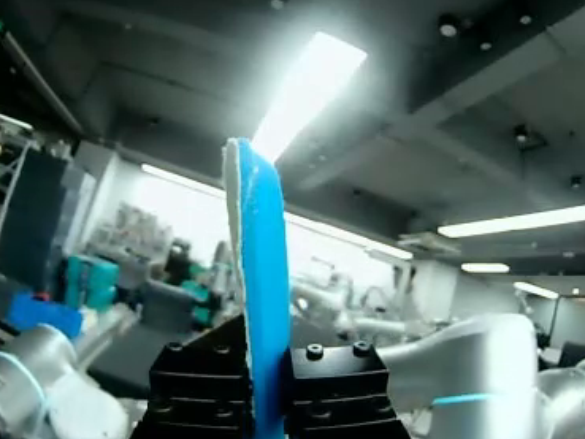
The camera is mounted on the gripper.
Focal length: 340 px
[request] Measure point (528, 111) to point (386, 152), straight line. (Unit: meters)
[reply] about 1.85 meters
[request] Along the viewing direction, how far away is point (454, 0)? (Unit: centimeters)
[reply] about 167 centimeters
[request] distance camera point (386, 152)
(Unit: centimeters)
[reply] about 394 centimeters
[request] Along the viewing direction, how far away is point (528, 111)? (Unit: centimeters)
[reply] about 243 centimeters
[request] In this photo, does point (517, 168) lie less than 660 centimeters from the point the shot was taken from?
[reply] yes
